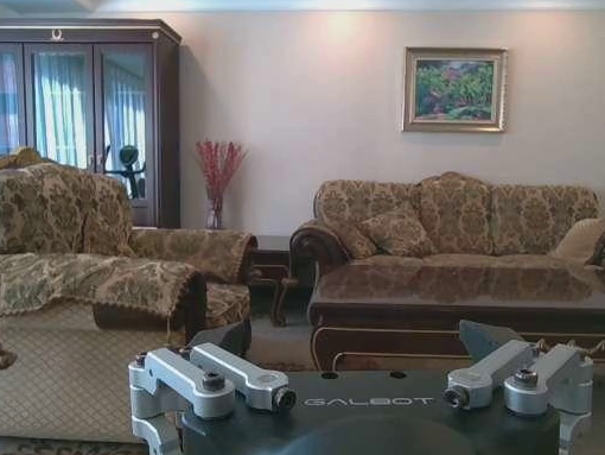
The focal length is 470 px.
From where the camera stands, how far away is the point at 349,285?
80.42 inches

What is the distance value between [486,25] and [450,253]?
1.87 m

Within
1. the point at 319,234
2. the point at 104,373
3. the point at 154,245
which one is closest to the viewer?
the point at 104,373

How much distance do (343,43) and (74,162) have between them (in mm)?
2309

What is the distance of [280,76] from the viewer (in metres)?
3.86

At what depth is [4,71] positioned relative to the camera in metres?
3.69

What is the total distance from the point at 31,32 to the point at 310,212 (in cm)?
250.0

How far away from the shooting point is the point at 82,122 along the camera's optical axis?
3660 mm

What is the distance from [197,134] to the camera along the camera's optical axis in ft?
13.00

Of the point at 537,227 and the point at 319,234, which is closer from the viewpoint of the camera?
the point at 319,234

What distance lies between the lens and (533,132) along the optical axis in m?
3.69

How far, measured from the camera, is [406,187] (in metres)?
3.55

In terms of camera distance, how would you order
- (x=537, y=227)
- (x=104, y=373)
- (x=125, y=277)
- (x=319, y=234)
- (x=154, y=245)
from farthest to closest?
1. (x=537, y=227)
2. (x=319, y=234)
3. (x=154, y=245)
4. (x=104, y=373)
5. (x=125, y=277)

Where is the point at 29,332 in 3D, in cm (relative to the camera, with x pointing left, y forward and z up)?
(92.1, 162.6, -35.3)

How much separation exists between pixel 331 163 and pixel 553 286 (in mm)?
2185

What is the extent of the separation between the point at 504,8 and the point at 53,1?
11.791 feet

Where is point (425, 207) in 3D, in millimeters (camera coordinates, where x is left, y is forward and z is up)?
(-941, 3531, 153)

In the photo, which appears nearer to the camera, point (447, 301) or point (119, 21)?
point (447, 301)

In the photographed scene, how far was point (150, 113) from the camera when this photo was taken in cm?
355.5

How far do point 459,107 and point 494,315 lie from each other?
248.6 centimetres

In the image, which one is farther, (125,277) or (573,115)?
(573,115)

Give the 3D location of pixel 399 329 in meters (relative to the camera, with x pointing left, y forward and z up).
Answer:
(-0.365, 1.744, -0.384)

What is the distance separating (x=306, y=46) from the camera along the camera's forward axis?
3819 mm
